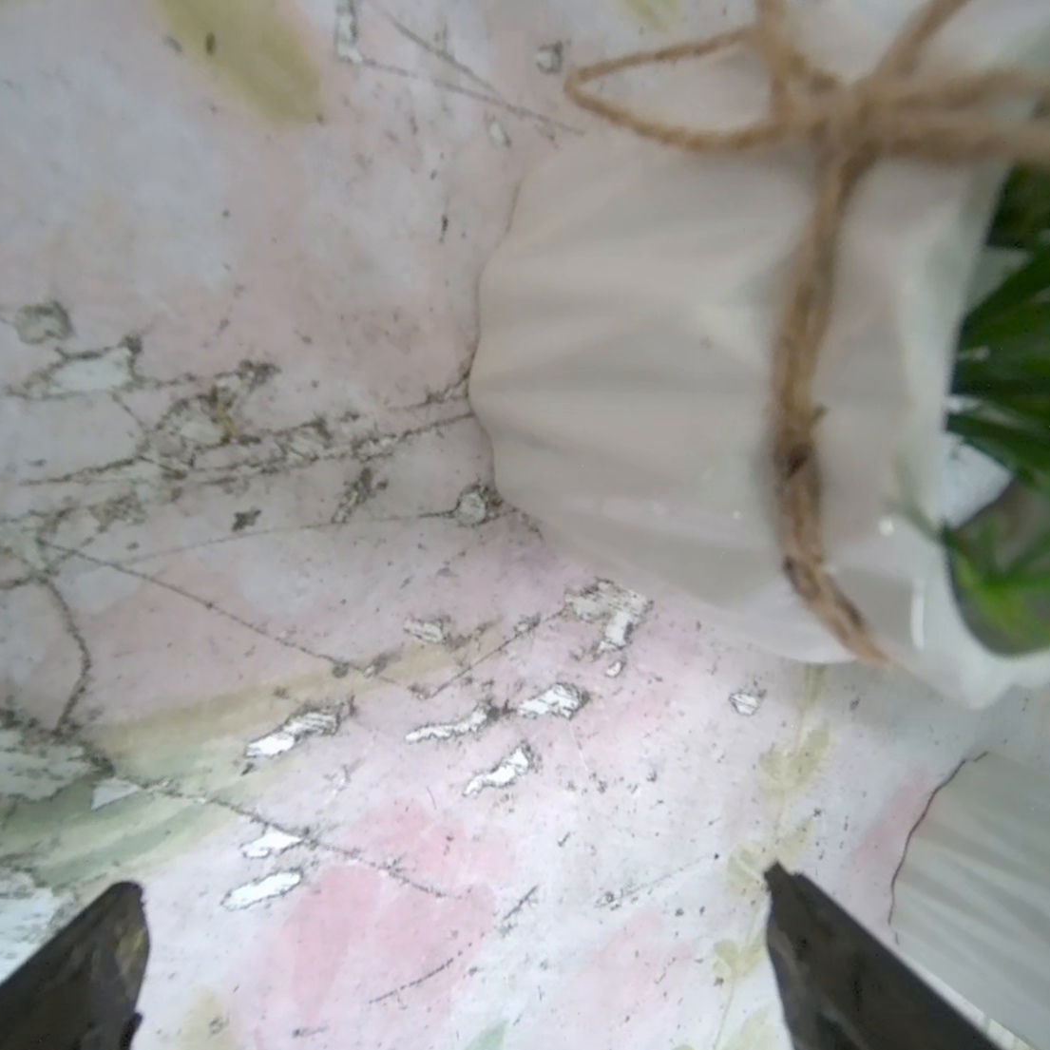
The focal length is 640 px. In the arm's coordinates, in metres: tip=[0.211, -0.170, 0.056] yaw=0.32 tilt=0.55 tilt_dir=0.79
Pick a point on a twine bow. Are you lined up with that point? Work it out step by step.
Twine bow: pixel (905, 112)
Where the gripper would land: (359, 769)
Gap right in the image ≈ 0.027 m
Gap up in the image ≈ 0.094 m
Image right, in the arm's axes = (cos(yaw), sin(yaw)) = (cos(0.32), sin(0.32)) = (0.949, 0.315)
Image up, in the arm's axes = (-sin(yaw), cos(yaw)) = (-0.315, 0.949)
Move = gap right × image right + gap up × image up = 0.027 × (0.949, 0.315) + 0.094 × (-0.315, 0.949) = (-0.004, 0.098) m
Goal = tip + move = (0.211, -0.170) + (-0.004, 0.098) = (0.207, -0.072) m
Distance to move = √((-0.004)² + 0.098²) = 0.098 m
Lined up (within 0.02 m)? 0.098 ≥ 0.02, so no
